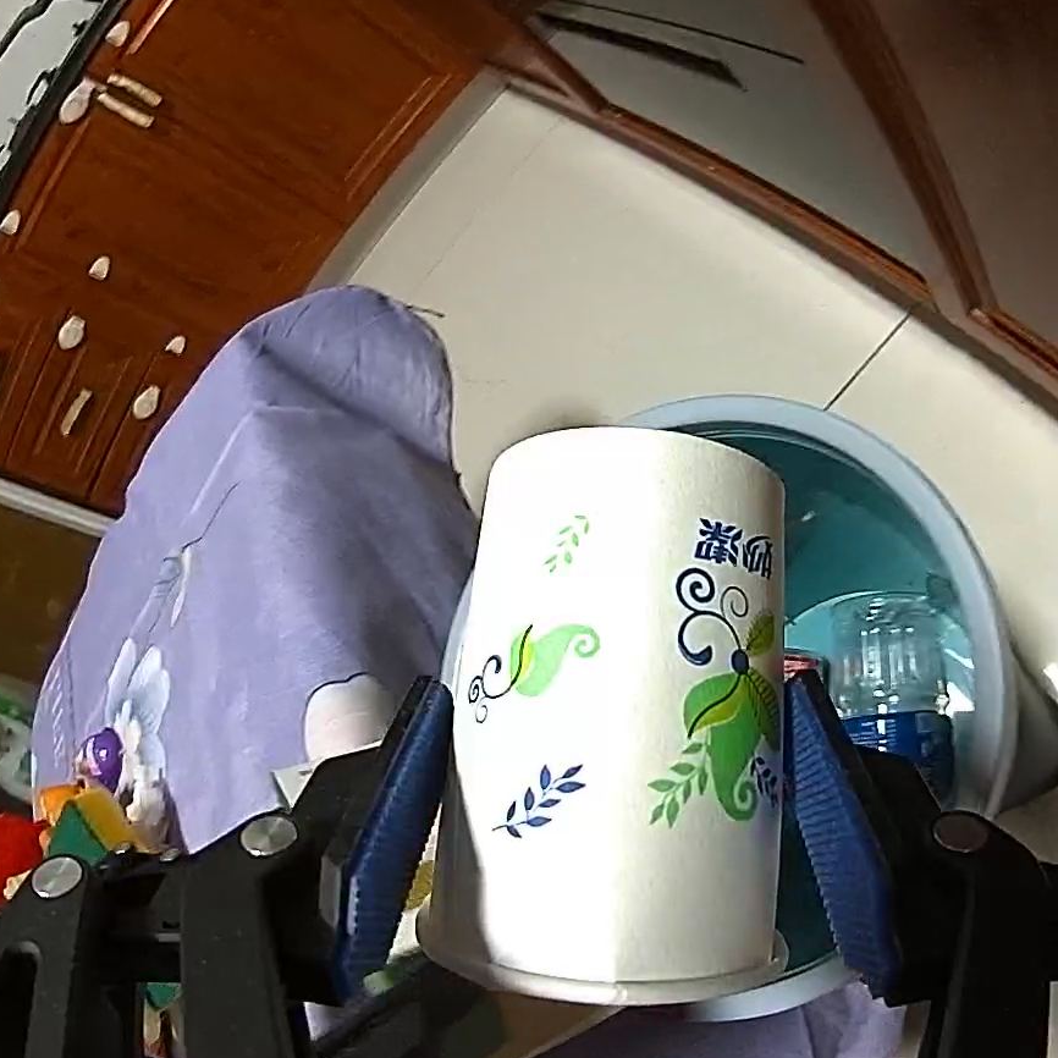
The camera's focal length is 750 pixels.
How far is the paper cup near [617, 783] from me, looking through this camera in mm? No need to be exact. Reply in plain English.
Somewhere near 91 millimeters.
Does the paper cup near [617, 783] stretch wider than 20 millimeters?
Yes.
